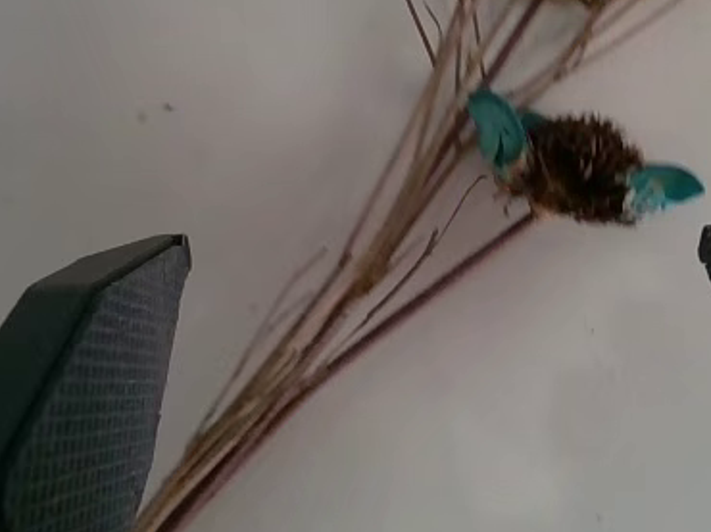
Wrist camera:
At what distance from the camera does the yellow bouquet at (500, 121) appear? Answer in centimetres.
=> Approximately 16.0 cm
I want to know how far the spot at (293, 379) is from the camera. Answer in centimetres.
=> Approximately 14.9 cm
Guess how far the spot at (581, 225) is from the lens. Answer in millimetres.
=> Approximately 174 mm
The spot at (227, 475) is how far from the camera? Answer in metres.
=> Approximately 0.142 m
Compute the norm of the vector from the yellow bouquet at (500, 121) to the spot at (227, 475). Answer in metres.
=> Approximately 0.090 m
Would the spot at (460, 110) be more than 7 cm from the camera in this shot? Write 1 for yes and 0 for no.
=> 1
